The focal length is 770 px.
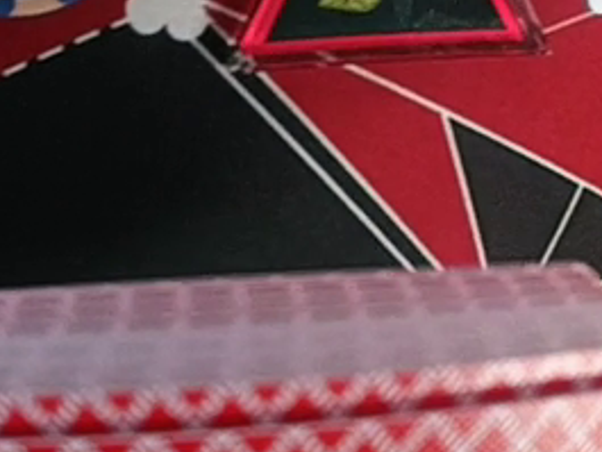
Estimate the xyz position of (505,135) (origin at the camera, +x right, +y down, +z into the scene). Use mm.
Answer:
(46, -20, 169)

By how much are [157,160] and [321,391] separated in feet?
0.381

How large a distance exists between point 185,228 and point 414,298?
0.363 feet

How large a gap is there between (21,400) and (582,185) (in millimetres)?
165

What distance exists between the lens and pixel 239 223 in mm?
160

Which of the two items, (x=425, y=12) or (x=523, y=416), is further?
(x=425, y=12)

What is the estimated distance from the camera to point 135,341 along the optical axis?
0.044 metres

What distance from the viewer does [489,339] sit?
0.045 metres

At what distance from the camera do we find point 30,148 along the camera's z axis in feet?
0.470

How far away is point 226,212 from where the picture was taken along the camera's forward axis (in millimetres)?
158

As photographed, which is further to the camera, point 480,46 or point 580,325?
point 480,46

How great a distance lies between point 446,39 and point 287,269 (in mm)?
59

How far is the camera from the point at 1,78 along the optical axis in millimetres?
137

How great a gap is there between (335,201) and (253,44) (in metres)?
0.039

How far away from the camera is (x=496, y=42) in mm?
157

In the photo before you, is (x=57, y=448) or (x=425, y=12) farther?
(x=425, y=12)

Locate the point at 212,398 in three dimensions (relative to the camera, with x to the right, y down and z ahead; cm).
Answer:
(-0.5, 0.9, 4.0)

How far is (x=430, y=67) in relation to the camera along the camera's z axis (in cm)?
15.9

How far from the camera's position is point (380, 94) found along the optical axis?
159 mm

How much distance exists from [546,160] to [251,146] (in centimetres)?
7.0

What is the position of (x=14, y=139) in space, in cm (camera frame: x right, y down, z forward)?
(-5.6, -1.7, 14.2)
